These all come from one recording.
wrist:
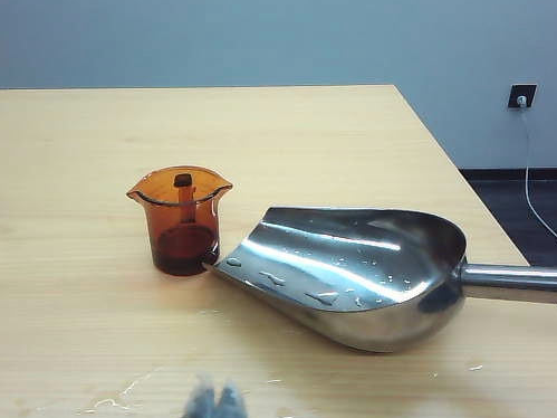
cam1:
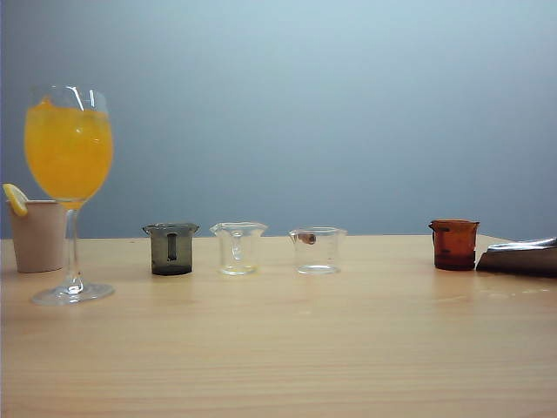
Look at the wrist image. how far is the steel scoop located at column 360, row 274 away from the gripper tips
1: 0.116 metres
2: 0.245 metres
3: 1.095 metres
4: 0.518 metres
2
